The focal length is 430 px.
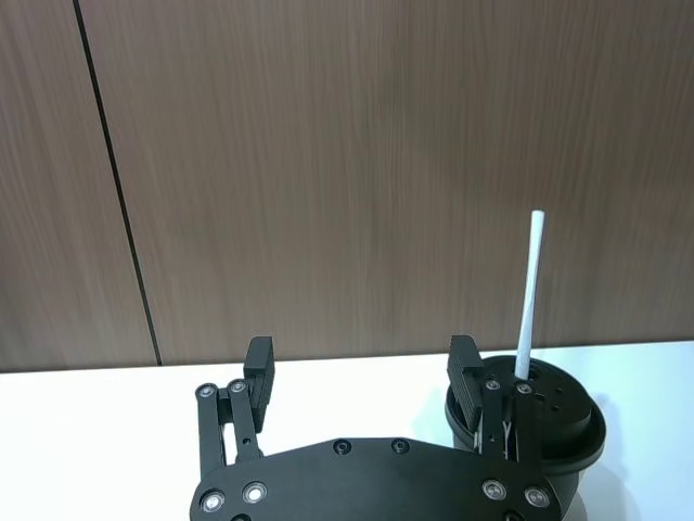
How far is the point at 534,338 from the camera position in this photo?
0.474m

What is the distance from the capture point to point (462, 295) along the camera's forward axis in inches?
17.82

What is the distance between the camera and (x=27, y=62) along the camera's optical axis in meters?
0.358

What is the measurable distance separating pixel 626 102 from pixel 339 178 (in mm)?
267

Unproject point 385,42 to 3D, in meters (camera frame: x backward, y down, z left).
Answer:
(-0.356, -0.184, -0.033)

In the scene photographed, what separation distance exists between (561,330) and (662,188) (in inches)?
6.84

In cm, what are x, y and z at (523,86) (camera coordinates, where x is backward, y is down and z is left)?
(-37.3, -15.5, -15.6)

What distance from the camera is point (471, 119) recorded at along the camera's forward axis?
1.257 ft

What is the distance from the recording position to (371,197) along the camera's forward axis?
0.410 meters

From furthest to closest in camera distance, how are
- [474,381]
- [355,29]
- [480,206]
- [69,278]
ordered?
1. [69,278]
2. [480,206]
3. [355,29]
4. [474,381]

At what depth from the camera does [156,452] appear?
379mm

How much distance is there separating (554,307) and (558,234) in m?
0.084

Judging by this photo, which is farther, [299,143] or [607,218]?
[607,218]

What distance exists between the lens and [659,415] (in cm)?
37.5

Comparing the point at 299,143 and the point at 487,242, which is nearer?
the point at 299,143

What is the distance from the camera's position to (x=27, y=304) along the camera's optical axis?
1.491 feet

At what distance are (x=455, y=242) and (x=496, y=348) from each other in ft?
0.460

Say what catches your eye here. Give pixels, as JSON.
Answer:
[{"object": "straw", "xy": [529, 299]}, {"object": "cup", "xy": [542, 419]}]
